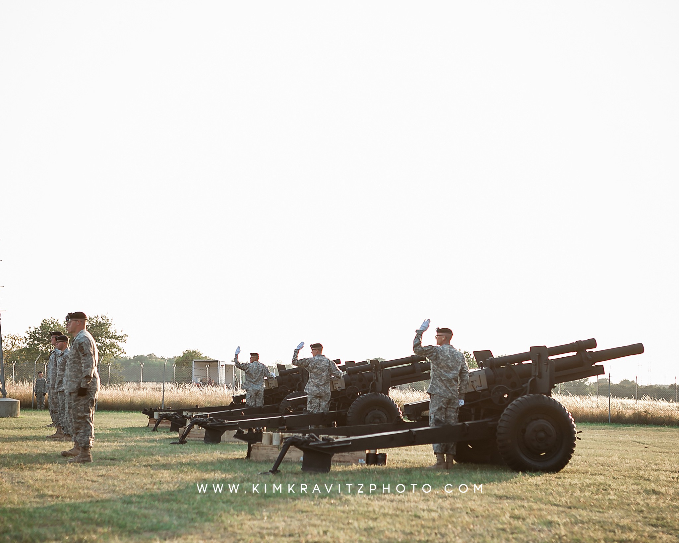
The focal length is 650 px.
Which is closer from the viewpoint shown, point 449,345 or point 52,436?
point 449,345

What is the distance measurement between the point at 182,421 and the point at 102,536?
10342mm

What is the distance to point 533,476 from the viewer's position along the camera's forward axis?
8.21 meters

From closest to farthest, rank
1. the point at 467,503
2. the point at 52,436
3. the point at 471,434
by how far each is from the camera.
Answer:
the point at 467,503 < the point at 471,434 < the point at 52,436

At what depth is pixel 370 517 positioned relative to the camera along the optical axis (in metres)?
5.44

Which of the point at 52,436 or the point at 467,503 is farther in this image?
the point at 52,436

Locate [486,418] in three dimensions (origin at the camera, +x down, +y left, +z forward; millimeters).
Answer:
(2194, -2204, 9672)

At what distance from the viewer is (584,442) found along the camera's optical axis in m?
15.4

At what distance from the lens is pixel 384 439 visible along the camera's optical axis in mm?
7992

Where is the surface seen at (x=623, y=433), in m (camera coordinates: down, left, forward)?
(5.17, -9.09, 20.67)

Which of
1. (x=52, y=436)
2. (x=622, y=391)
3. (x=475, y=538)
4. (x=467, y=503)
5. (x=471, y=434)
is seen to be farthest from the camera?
(x=622, y=391)

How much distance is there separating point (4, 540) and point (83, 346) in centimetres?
509

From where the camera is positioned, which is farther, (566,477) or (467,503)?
(566,477)

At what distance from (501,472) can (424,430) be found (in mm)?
1281

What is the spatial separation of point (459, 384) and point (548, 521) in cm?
380

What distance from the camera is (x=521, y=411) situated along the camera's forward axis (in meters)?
8.79

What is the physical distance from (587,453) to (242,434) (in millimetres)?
6536

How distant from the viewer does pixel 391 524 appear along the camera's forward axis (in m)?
5.17

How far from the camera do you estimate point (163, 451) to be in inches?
424

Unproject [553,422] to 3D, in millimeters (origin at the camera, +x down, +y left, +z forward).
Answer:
(2066, -2939, 8867)

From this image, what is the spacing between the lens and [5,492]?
623cm

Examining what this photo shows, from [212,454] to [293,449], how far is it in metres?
1.52

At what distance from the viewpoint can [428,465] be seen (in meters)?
9.43
